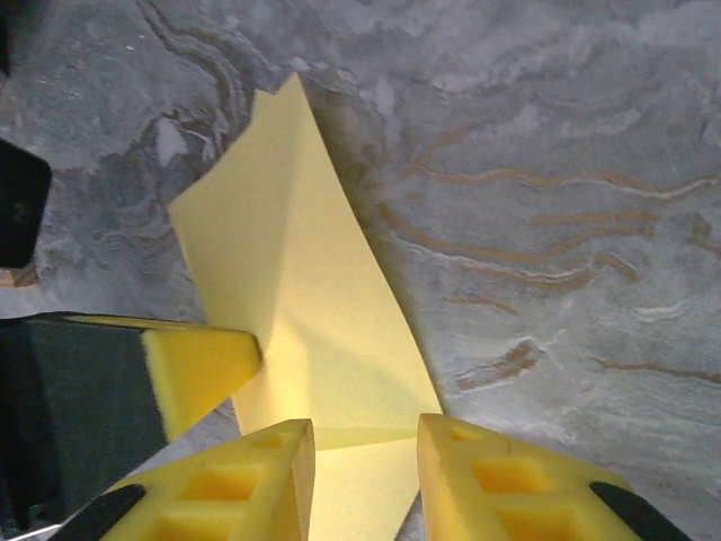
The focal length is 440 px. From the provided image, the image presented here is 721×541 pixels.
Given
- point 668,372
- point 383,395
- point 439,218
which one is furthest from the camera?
point 383,395

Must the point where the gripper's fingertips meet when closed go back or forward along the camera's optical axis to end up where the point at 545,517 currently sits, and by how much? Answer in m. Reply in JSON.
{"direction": "back", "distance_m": 0.035}

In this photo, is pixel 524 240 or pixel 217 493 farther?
pixel 524 240

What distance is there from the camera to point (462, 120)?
0.321 ft

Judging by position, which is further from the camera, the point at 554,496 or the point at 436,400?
the point at 436,400

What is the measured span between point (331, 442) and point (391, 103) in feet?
0.35

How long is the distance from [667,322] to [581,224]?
0.078 ft

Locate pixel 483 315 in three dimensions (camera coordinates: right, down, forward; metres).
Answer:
(0.029, 0.010, 0.104)

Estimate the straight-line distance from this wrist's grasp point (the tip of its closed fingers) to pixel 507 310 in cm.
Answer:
4.2

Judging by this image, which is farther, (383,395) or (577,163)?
(383,395)

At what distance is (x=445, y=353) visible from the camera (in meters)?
0.11

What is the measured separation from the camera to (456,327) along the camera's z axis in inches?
4.30

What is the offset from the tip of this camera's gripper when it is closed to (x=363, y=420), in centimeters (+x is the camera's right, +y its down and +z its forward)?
(-0.1, 1.0, 4.0)

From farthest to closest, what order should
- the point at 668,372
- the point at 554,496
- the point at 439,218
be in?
the point at 439,218 > the point at 668,372 > the point at 554,496

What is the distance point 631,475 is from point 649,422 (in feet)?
0.04

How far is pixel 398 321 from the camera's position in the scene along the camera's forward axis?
0.12 metres

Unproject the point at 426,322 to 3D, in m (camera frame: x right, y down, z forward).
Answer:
(0.017, 0.013, 0.114)

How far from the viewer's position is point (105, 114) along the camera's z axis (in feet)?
0.67

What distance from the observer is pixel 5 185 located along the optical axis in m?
0.15

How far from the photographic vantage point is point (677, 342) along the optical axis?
0.08 meters

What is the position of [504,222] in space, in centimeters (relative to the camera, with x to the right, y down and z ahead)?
(3.1, -1.1, 9.7)

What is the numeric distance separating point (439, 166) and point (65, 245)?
10.20 inches

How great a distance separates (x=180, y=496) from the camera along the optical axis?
6.3 centimetres

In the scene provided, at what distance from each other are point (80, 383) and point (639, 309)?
0.481 feet

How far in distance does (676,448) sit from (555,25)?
0.08m

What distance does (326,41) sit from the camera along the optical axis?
117mm

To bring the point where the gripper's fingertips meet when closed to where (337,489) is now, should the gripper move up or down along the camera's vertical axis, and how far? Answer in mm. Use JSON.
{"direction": "down", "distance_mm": 38}
